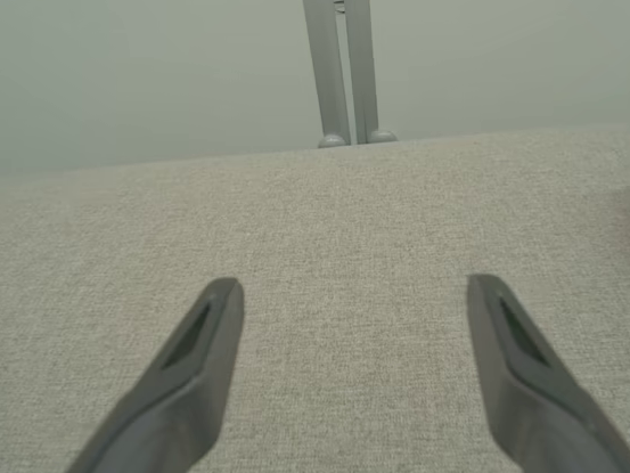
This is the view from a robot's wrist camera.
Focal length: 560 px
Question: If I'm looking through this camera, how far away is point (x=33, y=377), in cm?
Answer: Looks like 26.4 cm.

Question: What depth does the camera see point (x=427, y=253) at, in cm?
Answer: Roughly 30.1 cm from the viewpoint.

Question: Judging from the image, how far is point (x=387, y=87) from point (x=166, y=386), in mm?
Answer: 700 mm or so.

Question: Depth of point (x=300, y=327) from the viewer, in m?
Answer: It's about 0.266 m away.

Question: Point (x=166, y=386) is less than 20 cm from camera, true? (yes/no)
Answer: yes

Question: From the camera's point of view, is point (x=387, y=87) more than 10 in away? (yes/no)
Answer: yes

